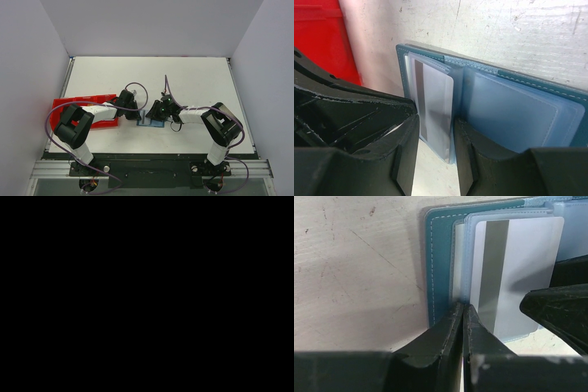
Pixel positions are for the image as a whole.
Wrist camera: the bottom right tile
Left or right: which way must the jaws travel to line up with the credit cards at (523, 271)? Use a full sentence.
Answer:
To line up with the credit cards at (523, 271), the gripper must shift right.
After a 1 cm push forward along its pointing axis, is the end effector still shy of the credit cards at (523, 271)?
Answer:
Yep.
